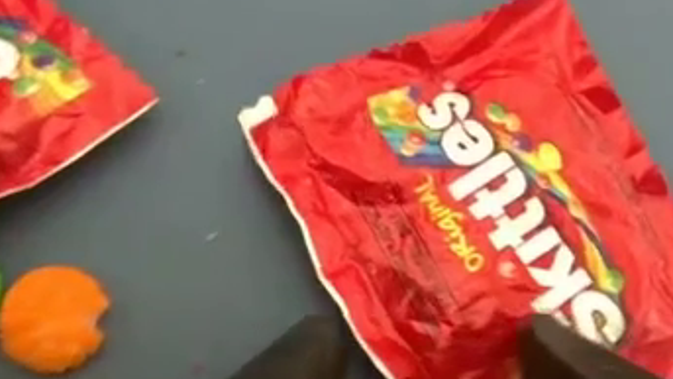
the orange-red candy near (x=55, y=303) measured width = 1.5 centimeters
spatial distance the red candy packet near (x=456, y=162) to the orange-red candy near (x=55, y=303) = 6.5 centimeters
